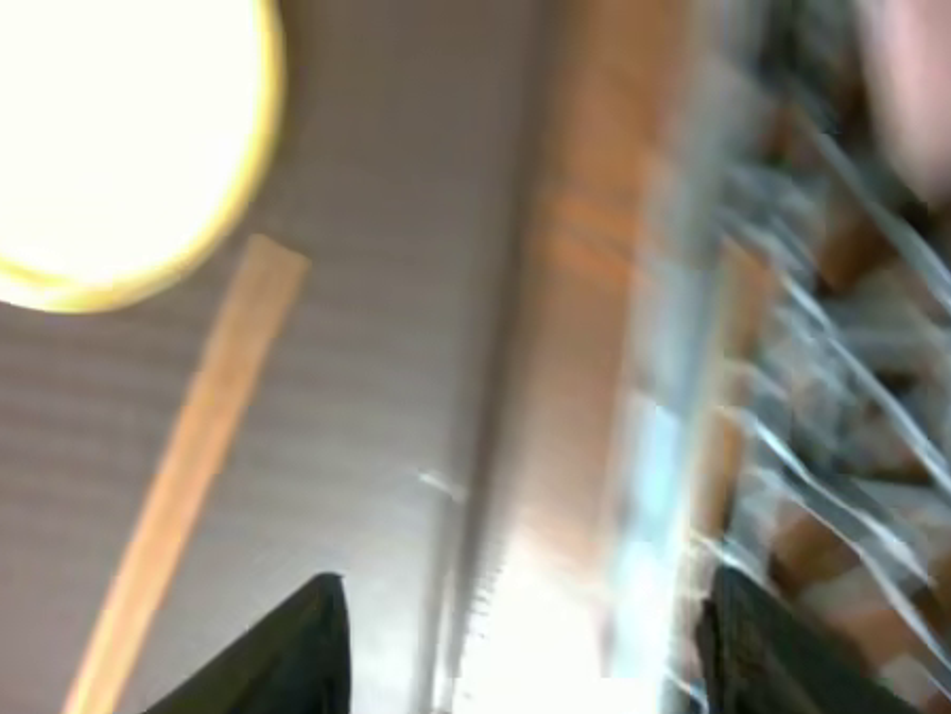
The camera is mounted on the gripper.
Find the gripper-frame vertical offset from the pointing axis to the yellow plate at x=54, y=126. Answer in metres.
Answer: 0.048 metres up.
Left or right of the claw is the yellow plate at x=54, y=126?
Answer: Left.
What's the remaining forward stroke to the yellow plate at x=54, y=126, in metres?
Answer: Approximately 0.234 metres.
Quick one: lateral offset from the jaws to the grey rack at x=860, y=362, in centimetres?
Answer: 12.0 centimetres right.
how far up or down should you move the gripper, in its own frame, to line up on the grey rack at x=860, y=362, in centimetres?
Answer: 2.3 centimetres down.
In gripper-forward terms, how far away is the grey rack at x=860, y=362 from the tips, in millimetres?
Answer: Approximately 149 millimetres.
